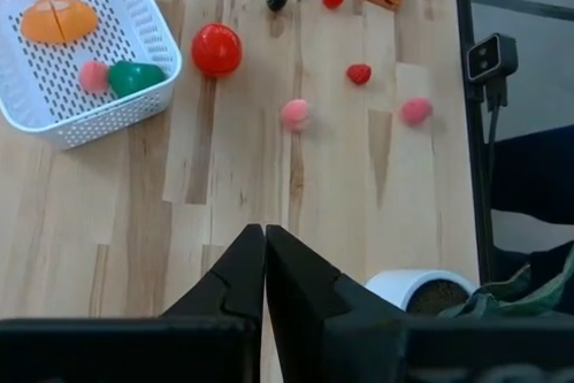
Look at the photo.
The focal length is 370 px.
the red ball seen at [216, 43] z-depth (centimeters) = 38.2
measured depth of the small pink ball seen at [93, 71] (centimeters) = 36.3
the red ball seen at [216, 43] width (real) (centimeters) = 5.2
